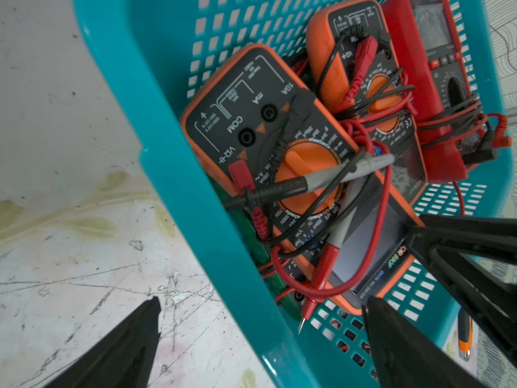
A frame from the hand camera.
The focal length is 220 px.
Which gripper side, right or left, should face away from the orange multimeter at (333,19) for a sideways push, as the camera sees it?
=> Left
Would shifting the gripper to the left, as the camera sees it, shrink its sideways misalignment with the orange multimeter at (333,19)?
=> No
